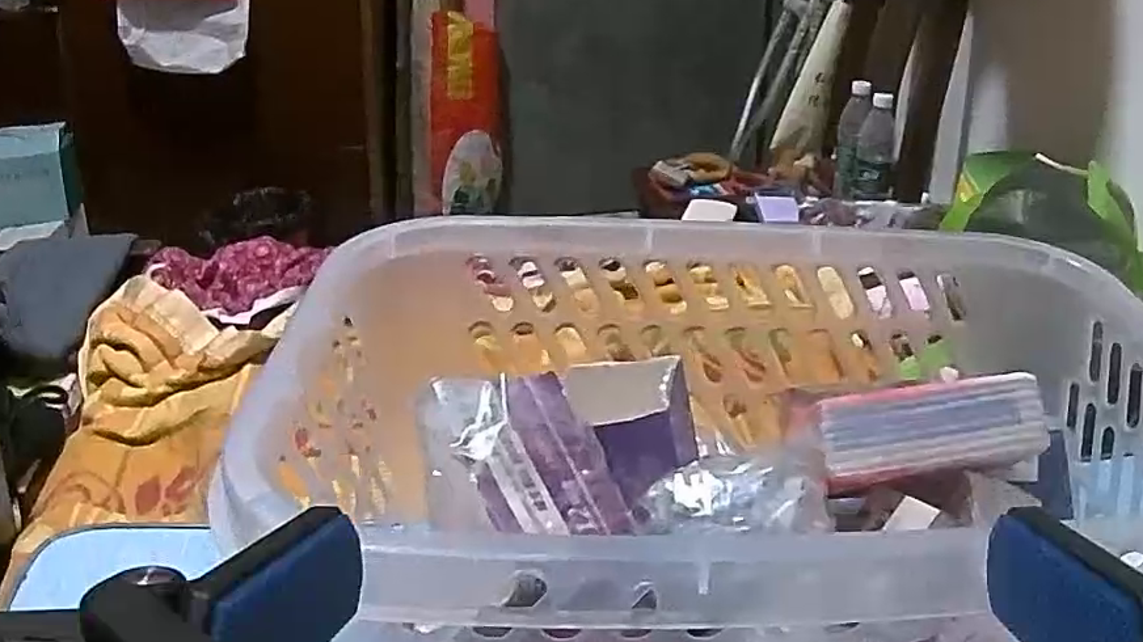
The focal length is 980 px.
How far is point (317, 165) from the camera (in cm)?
228.0
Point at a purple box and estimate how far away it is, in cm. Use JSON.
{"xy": [641, 427], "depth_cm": 28.9}
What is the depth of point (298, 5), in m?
2.122
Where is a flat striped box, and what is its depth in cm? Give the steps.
Pixel: (936, 427)
Edges: (920, 384), (934, 473)
Apparent span = √((934 − 920)² + (473 − 384)²) = 90 px
True span ≈ 2.8 cm
Distance from the camera = focal length × true span ÷ apparent span = 980 × 2.8 ÷ 90 = 30.5 cm
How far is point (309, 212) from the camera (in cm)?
231.7
